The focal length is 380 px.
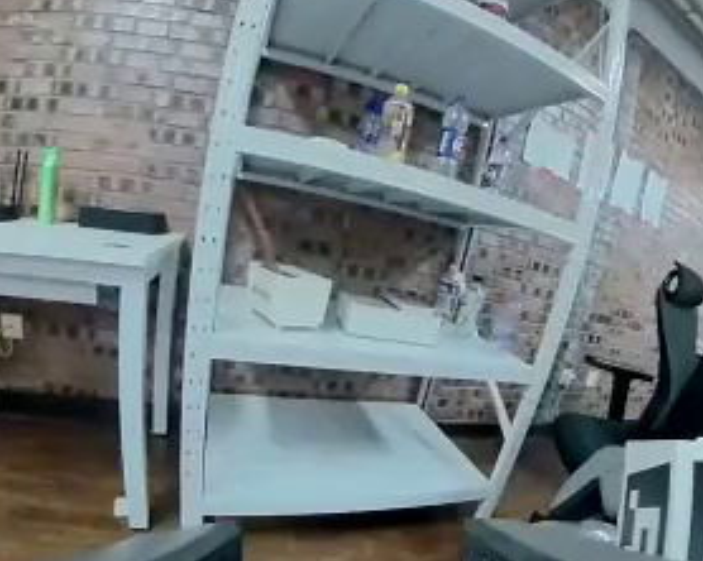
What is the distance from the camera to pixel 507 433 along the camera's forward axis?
1114mm

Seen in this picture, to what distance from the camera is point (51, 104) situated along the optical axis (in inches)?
42.48

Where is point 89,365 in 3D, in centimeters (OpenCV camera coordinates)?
(-98.6, 29.0, 125.0)

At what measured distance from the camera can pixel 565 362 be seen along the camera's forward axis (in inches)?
75.81

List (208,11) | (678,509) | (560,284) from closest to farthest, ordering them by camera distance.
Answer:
(678,509) → (560,284) → (208,11)

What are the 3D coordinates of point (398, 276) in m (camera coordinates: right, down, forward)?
(0.190, -0.018, 1.555)

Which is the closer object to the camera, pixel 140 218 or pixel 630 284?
pixel 140 218

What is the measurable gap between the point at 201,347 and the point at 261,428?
22.80 inches

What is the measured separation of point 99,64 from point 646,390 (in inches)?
138.42

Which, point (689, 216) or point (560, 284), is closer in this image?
point (560, 284)

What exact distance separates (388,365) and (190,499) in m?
0.58

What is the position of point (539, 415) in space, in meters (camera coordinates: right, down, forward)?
(1.078, 0.746, 1.940)

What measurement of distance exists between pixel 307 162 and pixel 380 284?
2.773 feet

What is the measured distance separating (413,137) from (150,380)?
137.7cm

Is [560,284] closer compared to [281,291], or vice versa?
[281,291]

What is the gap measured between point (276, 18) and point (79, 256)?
2.763ft

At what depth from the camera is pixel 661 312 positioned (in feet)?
4.22

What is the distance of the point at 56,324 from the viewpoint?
1.19 metres

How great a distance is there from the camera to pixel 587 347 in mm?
1963

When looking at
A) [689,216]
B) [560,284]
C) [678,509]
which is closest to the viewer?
[678,509]

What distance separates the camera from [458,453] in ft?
4.16

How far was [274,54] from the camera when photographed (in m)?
1.22

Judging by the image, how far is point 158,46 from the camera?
1157mm
